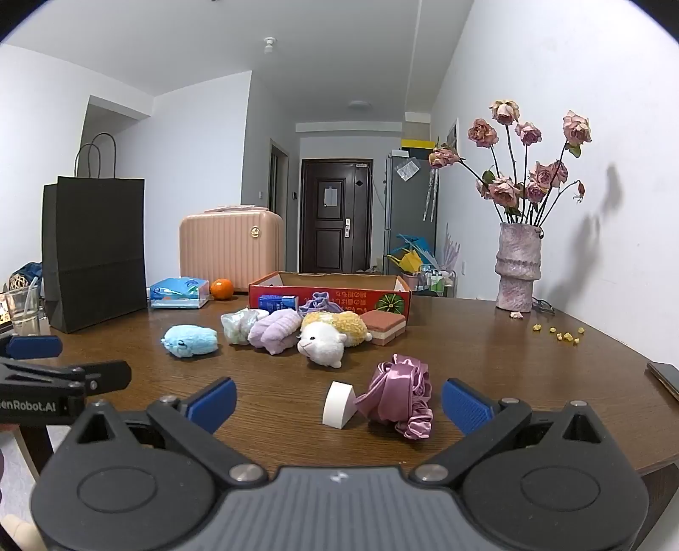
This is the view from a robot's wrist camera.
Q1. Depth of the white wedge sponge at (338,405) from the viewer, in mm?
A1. 288 mm

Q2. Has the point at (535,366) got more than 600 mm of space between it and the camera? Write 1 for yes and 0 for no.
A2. 0

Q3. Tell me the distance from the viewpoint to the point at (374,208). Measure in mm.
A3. 4924 mm

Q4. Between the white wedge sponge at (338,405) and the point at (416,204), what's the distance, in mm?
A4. 3236 mm

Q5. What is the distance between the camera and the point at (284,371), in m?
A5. 0.41 m

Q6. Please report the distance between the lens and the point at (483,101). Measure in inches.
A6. 57 in

